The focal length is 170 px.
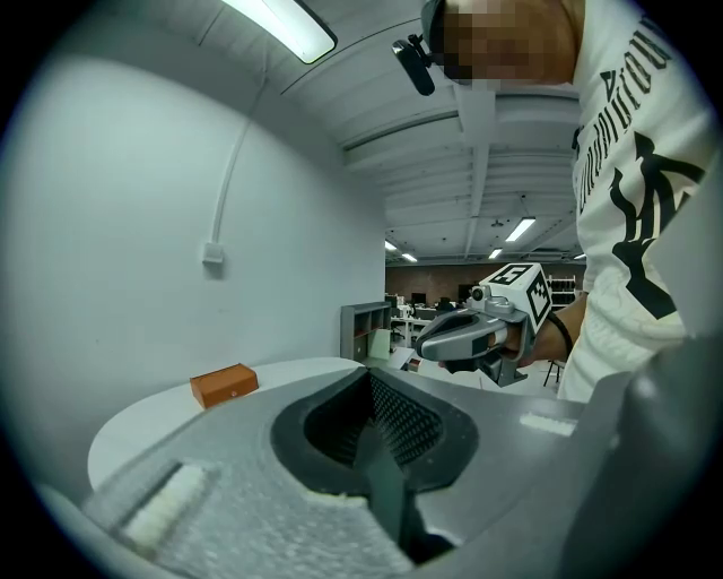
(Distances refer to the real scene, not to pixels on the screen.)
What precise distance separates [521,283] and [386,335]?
1.789m

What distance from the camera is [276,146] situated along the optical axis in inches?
34.46

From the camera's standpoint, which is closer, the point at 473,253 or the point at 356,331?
the point at 356,331

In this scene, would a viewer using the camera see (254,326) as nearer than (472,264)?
Yes

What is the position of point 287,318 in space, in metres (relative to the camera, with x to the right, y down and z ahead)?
(-0.493, 0.204, 1.056)

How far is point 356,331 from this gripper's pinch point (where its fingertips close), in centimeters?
149.1

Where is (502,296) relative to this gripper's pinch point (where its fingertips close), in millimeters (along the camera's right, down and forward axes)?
(179, -40, 82)

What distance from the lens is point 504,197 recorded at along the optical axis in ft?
6.412

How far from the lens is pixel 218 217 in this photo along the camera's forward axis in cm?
66.4

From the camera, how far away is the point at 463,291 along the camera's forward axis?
14.861 feet

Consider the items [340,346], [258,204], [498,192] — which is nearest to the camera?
[258,204]

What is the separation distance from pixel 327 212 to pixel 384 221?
1219mm

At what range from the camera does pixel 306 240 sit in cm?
117.9

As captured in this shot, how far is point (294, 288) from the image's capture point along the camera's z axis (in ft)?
3.606

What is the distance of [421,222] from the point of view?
3.150 metres

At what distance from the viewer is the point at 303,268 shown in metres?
1.164

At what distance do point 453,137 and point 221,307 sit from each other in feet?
6.474

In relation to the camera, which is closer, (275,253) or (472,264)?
(275,253)

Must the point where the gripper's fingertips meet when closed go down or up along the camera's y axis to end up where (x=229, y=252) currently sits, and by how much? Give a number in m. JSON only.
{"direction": "up", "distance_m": 0.229}

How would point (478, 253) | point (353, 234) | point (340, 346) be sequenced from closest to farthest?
point (340, 346) → point (353, 234) → point (478, 253)

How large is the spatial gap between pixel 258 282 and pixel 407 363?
1.695 m

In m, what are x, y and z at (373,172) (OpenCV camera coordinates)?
(0.131, -1.433, 1.899)

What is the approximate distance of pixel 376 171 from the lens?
6.162ft

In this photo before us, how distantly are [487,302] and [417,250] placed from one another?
15.204 feet

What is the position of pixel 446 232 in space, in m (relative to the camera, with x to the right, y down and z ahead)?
(1.845, -1.206, 3.449)

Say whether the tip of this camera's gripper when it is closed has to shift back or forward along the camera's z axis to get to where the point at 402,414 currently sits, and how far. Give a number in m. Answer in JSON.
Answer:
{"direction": "back", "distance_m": 0.041}

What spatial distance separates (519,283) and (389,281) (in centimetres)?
494.5
